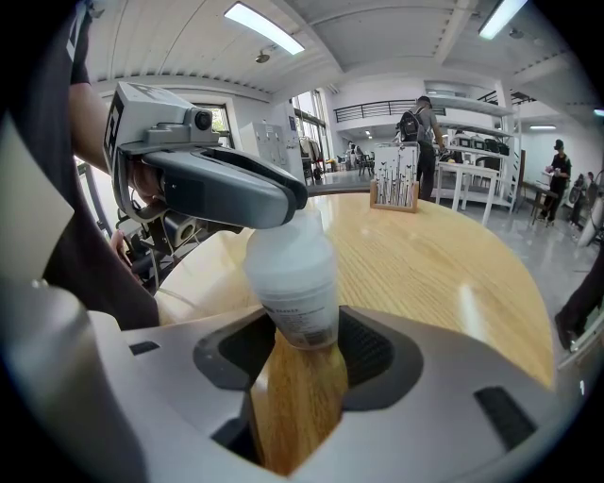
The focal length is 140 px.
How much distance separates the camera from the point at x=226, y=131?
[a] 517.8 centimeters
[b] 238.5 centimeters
b
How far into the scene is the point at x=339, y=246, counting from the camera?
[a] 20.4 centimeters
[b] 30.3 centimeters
a
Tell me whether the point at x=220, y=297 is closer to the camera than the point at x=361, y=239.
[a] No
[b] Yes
b
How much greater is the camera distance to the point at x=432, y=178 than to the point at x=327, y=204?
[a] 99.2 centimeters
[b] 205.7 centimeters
a
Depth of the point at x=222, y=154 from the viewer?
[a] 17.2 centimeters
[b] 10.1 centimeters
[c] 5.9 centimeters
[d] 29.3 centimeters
b
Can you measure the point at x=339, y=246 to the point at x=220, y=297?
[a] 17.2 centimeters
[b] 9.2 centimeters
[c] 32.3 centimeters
a
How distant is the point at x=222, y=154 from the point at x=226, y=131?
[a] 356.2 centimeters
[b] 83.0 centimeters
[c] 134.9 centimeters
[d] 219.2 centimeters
a
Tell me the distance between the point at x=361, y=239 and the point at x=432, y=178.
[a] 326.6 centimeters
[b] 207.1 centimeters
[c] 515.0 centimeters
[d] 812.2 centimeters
b
